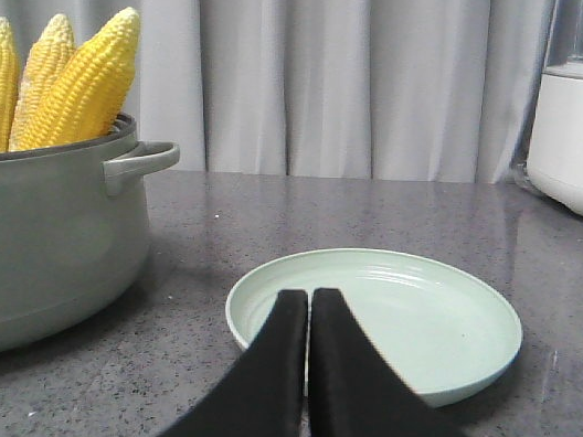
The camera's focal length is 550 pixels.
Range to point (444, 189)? Its depth is about 771 mm.
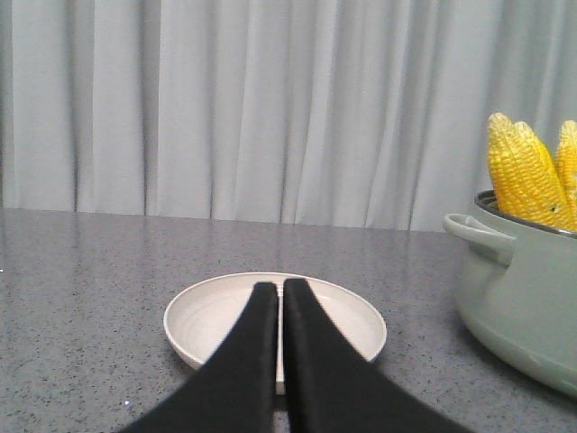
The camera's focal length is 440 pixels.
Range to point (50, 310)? Its depth is about 447 mm.
